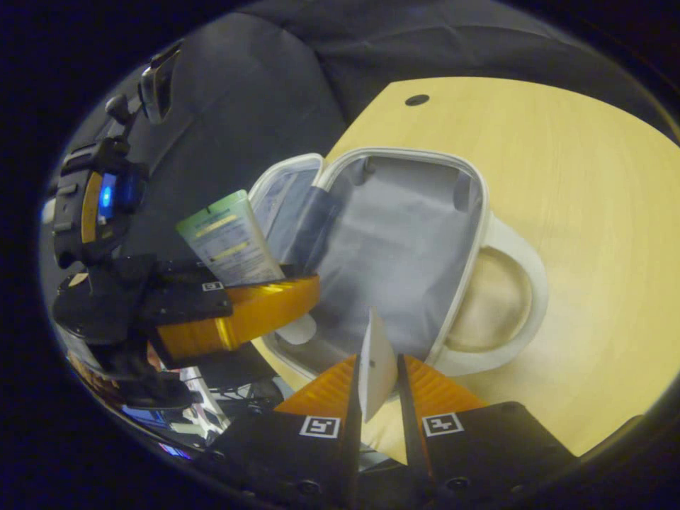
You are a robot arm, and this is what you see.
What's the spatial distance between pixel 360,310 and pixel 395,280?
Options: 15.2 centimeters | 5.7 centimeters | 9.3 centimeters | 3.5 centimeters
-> 5.7 centimeters
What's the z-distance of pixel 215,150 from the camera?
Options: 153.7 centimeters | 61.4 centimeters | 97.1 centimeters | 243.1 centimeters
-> 61.4 centimeters
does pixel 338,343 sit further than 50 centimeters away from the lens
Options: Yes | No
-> No
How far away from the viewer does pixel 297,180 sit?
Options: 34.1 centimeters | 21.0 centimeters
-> 34.1 centimeters
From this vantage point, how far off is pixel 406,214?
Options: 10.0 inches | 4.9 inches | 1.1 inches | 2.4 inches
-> 10.0 inches
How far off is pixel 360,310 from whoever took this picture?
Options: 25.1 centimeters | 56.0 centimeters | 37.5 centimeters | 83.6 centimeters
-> 25.1 centimeters
